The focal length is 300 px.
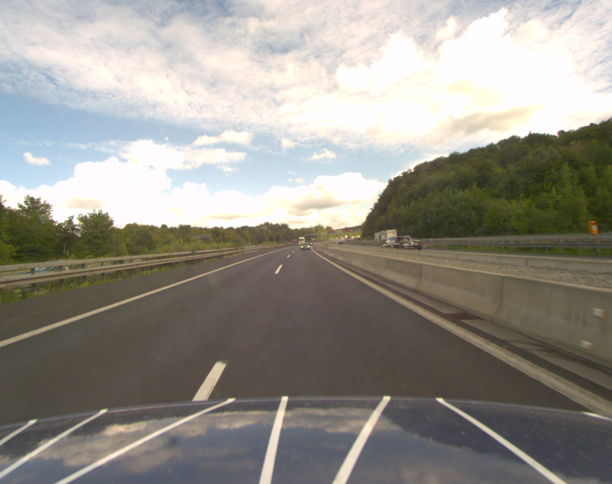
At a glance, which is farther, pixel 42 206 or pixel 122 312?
pixel 42 206

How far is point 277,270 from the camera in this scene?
18378 millimetres

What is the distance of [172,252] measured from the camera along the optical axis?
73.0ft

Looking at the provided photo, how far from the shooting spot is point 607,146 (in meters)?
73.7

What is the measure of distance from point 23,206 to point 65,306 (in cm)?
4133

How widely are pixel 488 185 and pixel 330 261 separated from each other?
241 feet

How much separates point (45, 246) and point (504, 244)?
5124 cm

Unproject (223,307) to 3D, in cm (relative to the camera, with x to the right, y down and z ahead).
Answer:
(-226, 176, 789)

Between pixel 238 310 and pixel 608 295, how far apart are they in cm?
698

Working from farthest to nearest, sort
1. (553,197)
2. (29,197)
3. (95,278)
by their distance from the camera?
(553,197) > (29,197) > (95,278)

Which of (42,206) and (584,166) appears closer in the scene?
(42,206)

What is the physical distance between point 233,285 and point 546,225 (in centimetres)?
6898

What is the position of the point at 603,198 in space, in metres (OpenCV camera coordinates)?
(56.97, -8.36, 62.86)

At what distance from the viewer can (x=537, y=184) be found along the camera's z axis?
74.5m

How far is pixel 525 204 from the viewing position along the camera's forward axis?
70.5m

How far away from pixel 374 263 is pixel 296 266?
24.6 feet

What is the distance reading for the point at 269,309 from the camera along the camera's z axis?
7.55 metres

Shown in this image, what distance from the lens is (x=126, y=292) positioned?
10.9 m

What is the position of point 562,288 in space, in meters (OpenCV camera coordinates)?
(4.70, 0.87, 5.93)

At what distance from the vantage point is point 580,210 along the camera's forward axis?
199 ft

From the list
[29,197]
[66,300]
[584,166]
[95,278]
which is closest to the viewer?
[66,300]

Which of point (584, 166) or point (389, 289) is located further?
point (584, 166)

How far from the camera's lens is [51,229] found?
36.0 metres
